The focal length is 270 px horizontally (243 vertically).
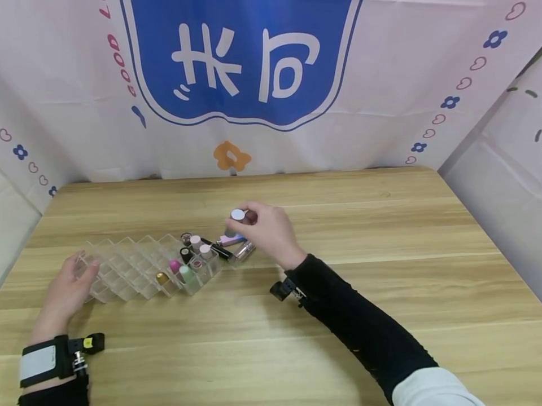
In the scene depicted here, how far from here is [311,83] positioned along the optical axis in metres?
0.546

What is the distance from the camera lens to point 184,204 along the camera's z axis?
0.639 meters

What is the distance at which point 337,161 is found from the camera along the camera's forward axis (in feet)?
2.435

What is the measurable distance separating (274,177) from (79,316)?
53.8 centimetres

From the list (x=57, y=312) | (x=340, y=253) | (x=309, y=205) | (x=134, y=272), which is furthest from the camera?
(x=309, y=205)

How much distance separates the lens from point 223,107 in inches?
21.18

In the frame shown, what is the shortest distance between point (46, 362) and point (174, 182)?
1.533 feet

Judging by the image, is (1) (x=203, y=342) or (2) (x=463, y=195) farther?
(2) (x=463, y=195)

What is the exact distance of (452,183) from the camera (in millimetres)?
756

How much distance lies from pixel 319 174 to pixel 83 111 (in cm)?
57.3

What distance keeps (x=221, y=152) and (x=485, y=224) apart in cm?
63.0

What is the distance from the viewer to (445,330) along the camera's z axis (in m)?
0.481

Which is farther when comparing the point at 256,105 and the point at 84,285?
the point at 256,105

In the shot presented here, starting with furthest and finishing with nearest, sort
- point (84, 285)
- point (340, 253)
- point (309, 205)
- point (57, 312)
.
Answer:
point (309, 205)
point (340, 253)
point (84, 285)
point (57, 312)

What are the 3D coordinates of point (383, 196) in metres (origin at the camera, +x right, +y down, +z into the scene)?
(0.277, -0.017, 0.695)

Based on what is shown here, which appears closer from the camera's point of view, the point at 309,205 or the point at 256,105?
the point at 256,105

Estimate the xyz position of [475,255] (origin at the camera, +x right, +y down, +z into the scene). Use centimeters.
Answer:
(42.0, 12.0, 59.1)

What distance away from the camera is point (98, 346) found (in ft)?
1.356

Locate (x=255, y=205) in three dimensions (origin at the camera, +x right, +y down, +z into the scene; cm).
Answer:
(-2.4, 0.4, 43.0)

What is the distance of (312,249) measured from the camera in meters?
0.585

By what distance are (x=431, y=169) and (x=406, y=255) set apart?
338 millimetres

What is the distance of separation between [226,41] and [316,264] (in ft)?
1.307

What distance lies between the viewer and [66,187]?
67.1 cm
